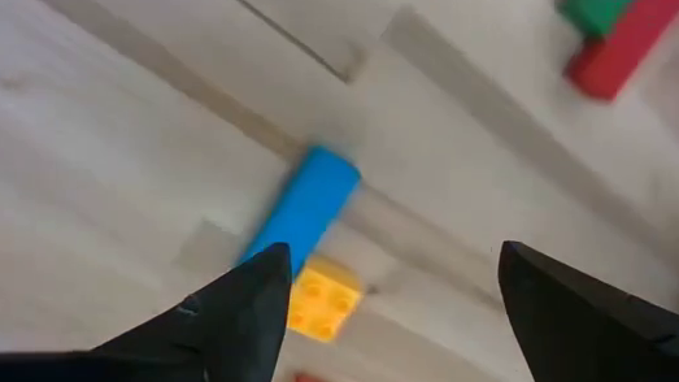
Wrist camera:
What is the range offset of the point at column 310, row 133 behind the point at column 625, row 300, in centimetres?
12.3
